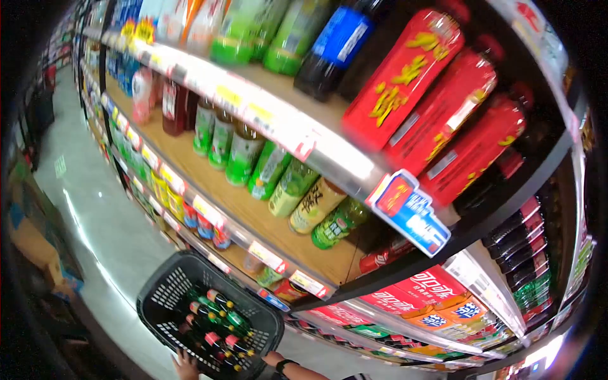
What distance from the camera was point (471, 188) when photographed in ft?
0.911

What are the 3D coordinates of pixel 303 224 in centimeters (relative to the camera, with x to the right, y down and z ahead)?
(-0.4, 6.8, 43.4)

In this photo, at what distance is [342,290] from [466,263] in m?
0.287

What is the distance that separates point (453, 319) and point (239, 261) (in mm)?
730

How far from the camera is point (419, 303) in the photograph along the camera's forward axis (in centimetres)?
36.2

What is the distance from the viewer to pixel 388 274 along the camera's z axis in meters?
0.324

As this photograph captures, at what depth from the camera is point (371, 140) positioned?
20.6 centimetres

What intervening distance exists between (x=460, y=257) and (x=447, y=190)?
4.62 inches

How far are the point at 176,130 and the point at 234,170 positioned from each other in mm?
245

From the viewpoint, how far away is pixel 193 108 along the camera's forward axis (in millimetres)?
445

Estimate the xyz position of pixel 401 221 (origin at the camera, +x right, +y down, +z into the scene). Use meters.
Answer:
(0.119, 0.034, 0.219)

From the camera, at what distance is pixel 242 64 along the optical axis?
233 mm

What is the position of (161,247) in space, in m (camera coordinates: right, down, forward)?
(-1.003, 0.377, 1.052)

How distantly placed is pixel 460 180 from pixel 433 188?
0.041m

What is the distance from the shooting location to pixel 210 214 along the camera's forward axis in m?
0.412

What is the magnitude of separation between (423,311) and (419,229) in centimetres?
36.8

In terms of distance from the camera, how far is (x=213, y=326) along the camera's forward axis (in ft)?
2.276

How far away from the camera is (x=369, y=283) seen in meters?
0.372
